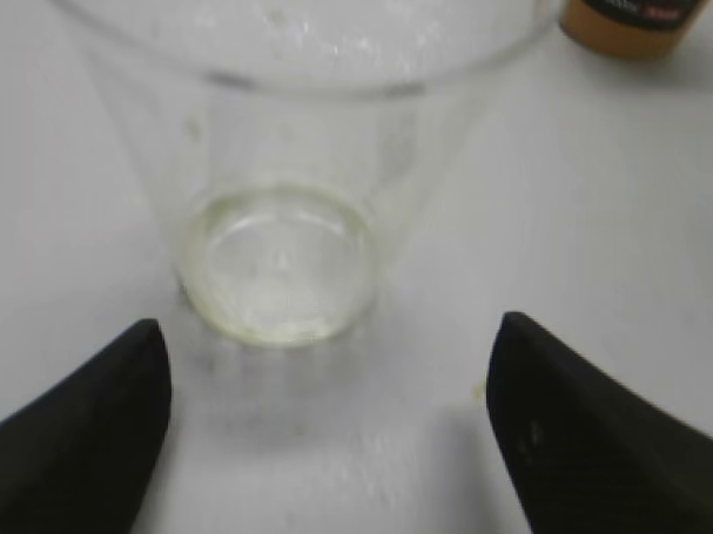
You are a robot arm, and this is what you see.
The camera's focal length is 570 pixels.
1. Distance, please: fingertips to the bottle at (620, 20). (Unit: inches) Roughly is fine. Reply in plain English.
Straight-line range from the fingertips to the bottle at (620, 20): 7 inches.
